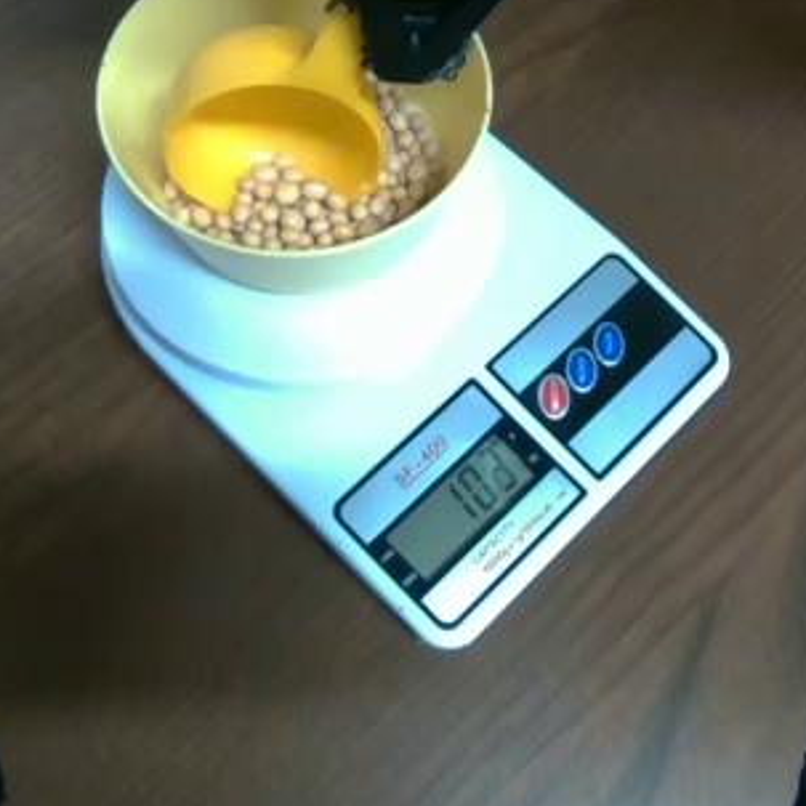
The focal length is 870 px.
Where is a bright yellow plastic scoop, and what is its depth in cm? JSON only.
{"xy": [272, 89], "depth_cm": 23.9}
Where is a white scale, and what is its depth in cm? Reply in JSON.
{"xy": [448, 403], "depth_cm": 29.3}
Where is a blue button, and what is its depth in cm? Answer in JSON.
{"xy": [607, 339], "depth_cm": 30.4}
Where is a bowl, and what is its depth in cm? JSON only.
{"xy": [142, 83], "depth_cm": 27.7}
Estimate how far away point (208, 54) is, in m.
0.247
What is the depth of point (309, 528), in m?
0.300
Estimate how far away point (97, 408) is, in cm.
31.3
